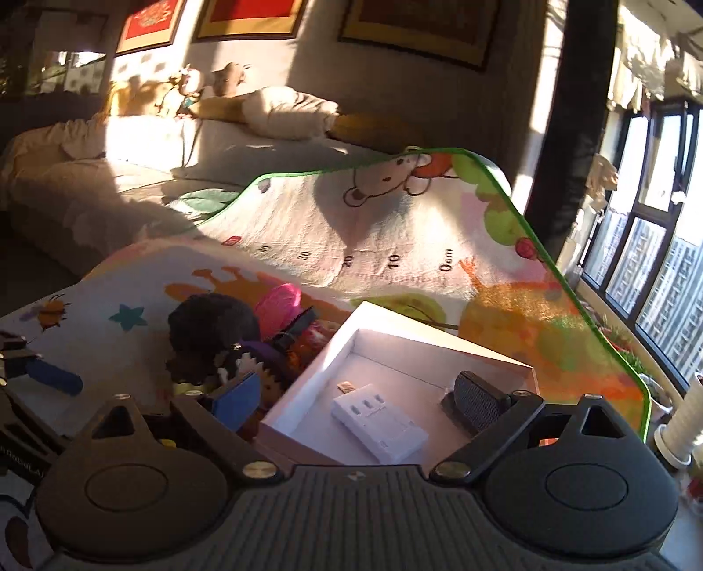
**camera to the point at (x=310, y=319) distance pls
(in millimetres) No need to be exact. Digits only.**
308

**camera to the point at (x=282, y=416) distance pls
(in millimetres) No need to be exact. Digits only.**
188

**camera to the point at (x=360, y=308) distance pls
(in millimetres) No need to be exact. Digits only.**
323

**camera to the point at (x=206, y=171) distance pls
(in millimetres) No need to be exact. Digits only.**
1333

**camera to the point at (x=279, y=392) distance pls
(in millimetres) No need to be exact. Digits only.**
253

